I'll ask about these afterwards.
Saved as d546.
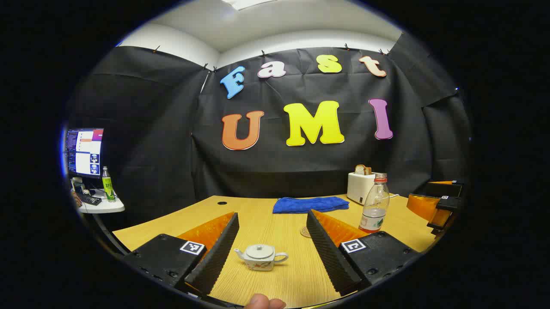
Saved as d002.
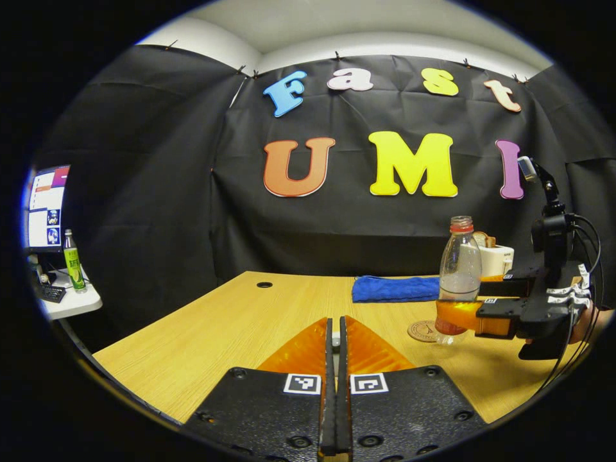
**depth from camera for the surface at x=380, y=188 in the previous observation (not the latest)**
about 0.194 m

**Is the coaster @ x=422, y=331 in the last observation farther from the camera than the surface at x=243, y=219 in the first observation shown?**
no

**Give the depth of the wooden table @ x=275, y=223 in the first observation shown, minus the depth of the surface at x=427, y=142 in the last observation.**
-0.192 m

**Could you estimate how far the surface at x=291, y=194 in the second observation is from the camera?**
about 0.786 m

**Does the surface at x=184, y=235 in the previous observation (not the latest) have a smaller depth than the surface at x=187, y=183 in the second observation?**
yes

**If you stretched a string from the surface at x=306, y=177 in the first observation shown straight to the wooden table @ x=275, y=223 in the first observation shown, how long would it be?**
about 0.374 m

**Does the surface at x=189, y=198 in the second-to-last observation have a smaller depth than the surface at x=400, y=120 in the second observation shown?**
no

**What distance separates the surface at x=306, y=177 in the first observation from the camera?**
about 0.732 m

